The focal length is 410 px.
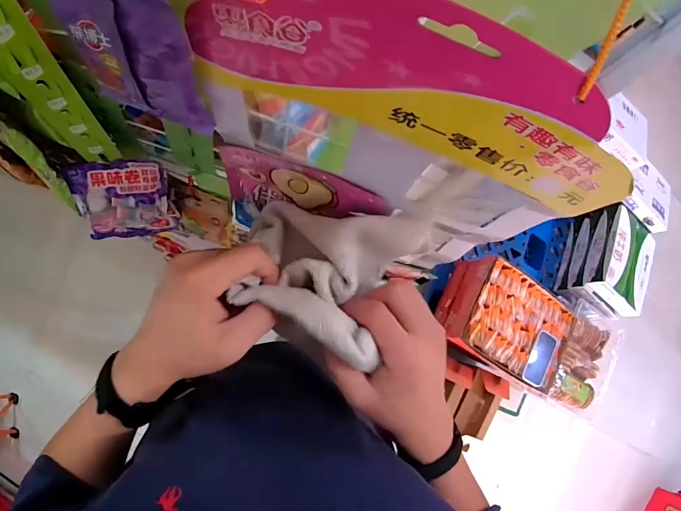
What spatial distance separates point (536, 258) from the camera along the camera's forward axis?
1.54m

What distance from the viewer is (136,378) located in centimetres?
26.3

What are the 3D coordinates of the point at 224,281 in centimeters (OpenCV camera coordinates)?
(-7.7, 1.7, 26.4)

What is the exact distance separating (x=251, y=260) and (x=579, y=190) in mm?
210

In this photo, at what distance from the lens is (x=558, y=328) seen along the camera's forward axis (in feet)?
3.76

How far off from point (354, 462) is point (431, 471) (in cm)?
11.0

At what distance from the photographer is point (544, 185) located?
7.48 inches

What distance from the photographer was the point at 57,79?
22.1cm

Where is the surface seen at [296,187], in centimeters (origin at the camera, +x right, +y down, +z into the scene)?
(-3.4, -5.4, 31.9)

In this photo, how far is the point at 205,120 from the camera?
0.726 feet

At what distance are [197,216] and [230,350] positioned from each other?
1.105ft

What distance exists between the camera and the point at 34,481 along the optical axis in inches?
8.91

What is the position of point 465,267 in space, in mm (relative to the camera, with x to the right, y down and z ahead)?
(445, 36, 1408)

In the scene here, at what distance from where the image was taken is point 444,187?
0.884 ft

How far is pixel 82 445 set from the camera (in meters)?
0.28

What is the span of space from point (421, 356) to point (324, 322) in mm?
76
